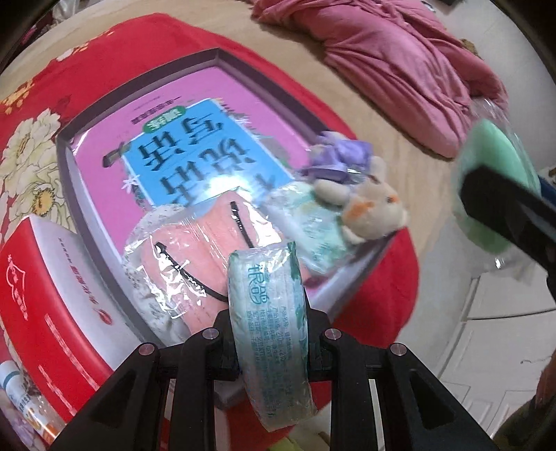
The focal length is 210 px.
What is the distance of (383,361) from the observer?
64 millimetres

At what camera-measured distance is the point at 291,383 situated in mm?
66

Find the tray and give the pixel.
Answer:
(68, 162)

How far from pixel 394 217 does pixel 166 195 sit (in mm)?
187

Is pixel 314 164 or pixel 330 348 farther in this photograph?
pixel 314 164

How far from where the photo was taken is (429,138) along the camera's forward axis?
27.7 cm

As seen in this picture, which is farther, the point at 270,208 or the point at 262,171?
the point at 262,171

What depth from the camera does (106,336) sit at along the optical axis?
0.250 feet

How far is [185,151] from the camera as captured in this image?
17.5 centimetres

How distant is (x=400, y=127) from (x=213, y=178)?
0.32m

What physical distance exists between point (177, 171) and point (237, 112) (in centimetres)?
9.2

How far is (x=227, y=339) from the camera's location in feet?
0.26

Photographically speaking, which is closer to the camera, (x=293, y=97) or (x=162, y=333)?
(x=162, y=333)

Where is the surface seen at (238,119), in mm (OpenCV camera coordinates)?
(-37, -123, 197)

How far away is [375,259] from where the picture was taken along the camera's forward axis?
0.17 meters

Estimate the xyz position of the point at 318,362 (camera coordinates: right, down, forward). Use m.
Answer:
(0.016, 0.046, 0.068)

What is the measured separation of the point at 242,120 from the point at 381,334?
0.867 feet

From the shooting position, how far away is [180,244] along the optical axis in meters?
0.13
